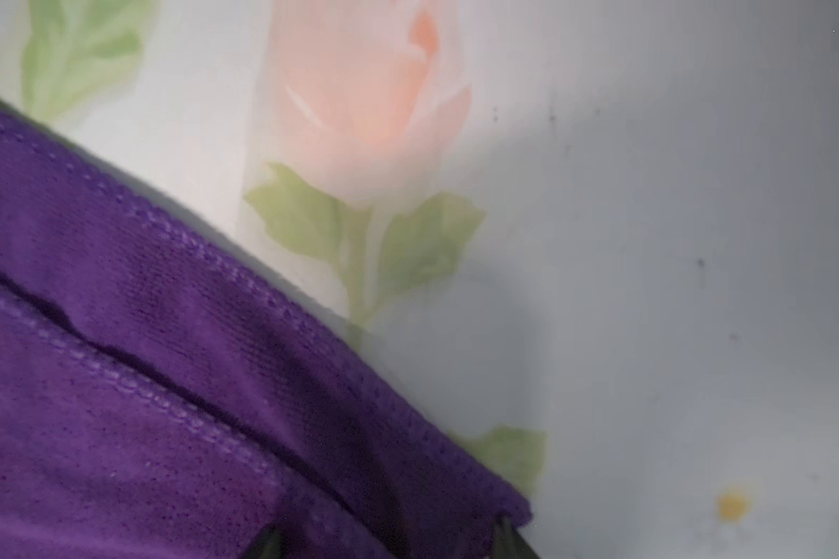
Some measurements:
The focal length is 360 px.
**pointing at the dishcloth located at 81,443: required horizontal and vertical move
Measure in millimeters. A rough figure will do. Format: JSON Count right and up as positive.**
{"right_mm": -79, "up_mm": 19}

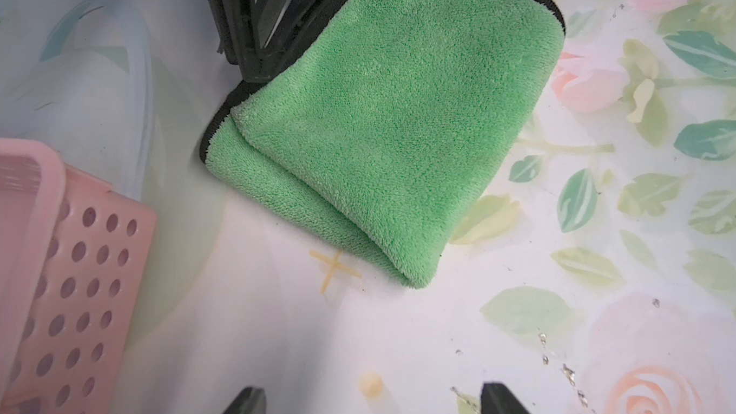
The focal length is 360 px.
**pointing at the dishcloth located at 399,106: required horizontal and vertical move
Measure in millimeters. A rough figure will do. Format: JSON Use signs: + is right and up.**
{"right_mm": 12, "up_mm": 27}

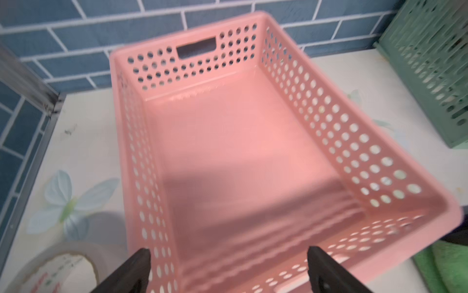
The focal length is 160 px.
**pointing at the pink perforated basket located at 379,162: required horizontal and vertical move
Measure in millimeters. A rough figure will do. Format: JSON Positive means right and up.**
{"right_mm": 153, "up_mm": 4}

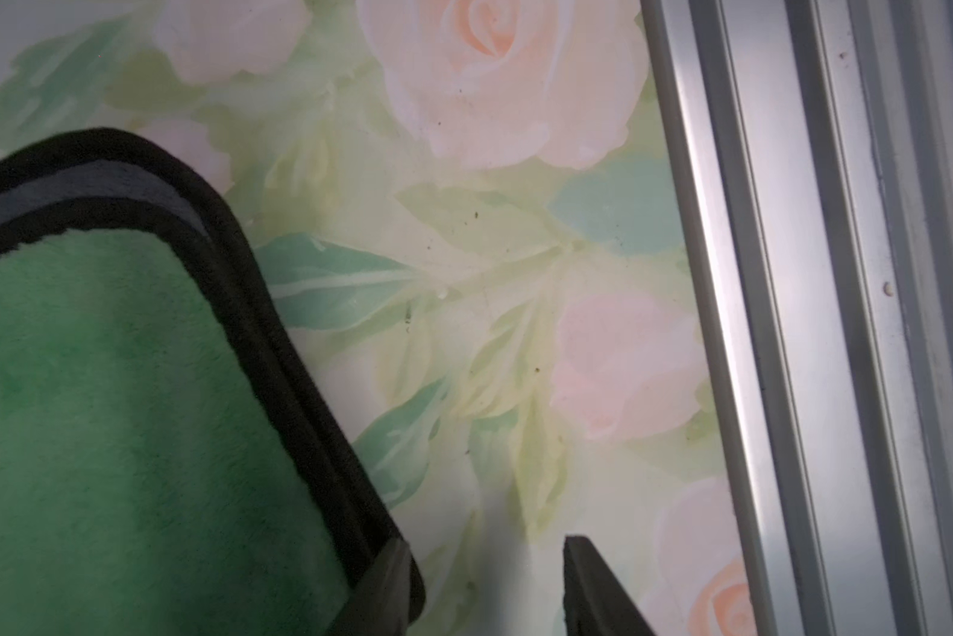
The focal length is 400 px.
**pointing at the metal rail located at 797,241: required horizontal and vertical move
Measure in millimeters. A rough figure will do. Format: JSON Use signs: + is right and up.**
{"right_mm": 95, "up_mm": 47}

